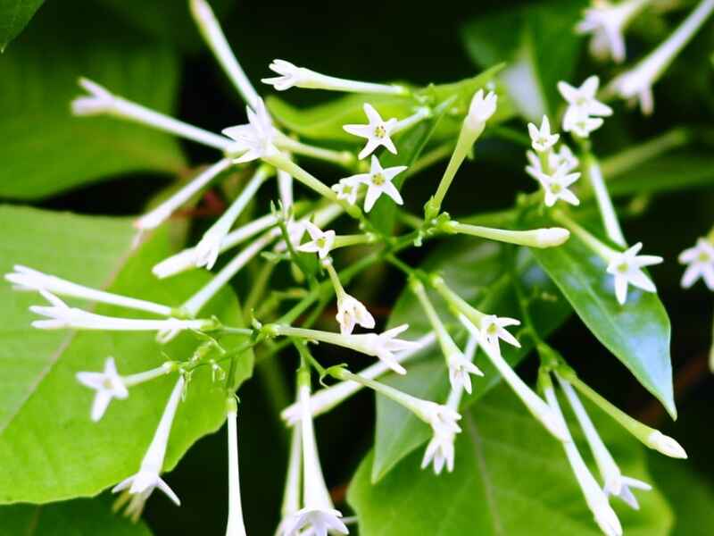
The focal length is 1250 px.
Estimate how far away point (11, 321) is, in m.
0.173
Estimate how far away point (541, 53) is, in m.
0.213
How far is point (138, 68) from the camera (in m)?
0.226
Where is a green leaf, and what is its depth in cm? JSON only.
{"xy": [387, 108], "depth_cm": 18.0}
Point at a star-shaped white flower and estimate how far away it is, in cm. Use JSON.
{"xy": [103, 387], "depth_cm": 14.8}
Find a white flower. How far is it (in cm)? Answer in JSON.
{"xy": [153, 460], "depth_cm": 15.3}
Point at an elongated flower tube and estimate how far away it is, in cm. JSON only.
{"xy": [106, 322], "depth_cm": 15.6}
